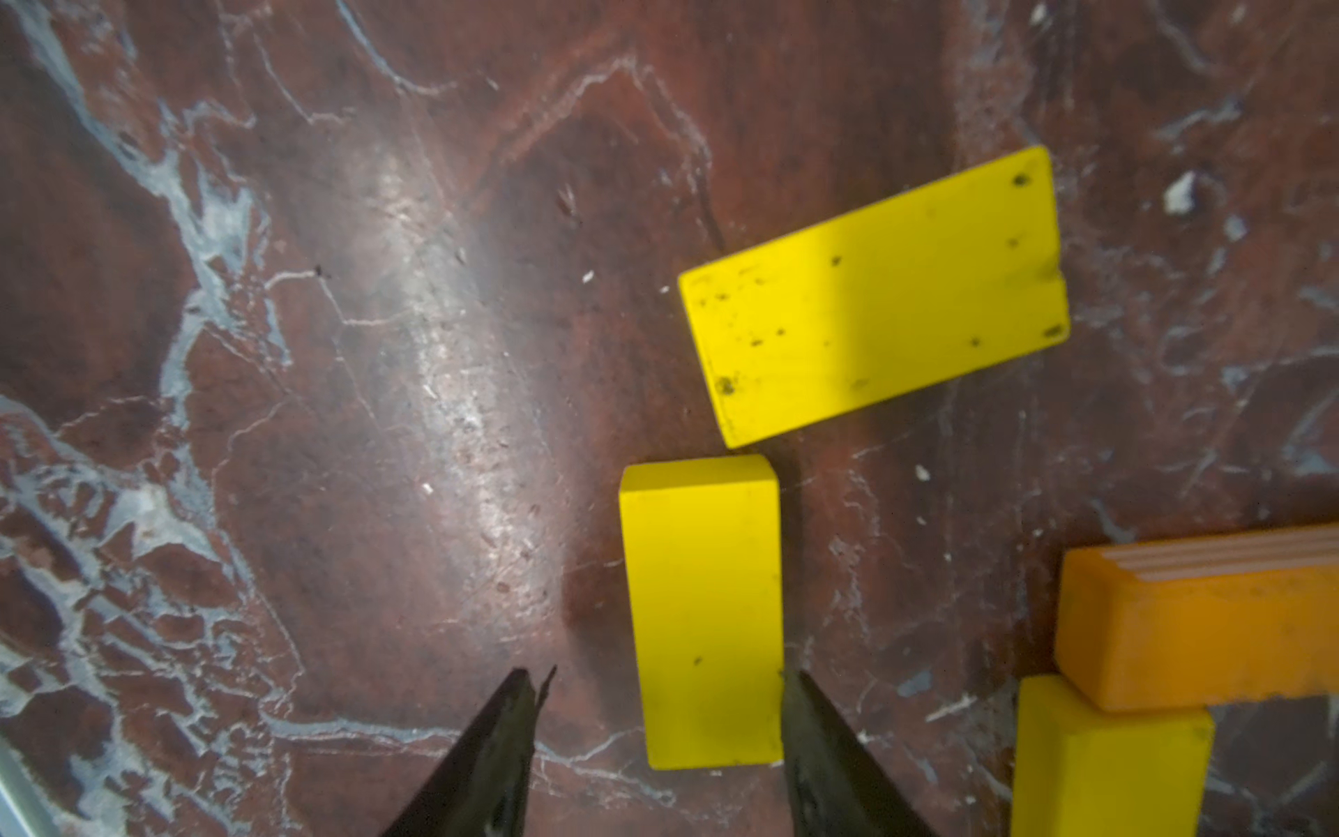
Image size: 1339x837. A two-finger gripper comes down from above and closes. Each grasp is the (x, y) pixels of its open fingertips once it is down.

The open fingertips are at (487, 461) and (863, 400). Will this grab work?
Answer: No

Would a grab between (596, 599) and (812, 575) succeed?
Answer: Yes

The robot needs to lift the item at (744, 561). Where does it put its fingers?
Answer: [[586, 608], [820, 594]]

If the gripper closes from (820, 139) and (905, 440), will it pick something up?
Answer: Yes

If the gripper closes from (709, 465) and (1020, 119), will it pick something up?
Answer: No

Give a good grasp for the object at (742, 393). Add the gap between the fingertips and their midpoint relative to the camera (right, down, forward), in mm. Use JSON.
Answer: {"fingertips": [[817, 152], [879, 442]], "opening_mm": 53, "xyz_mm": [37, -20, 90]}

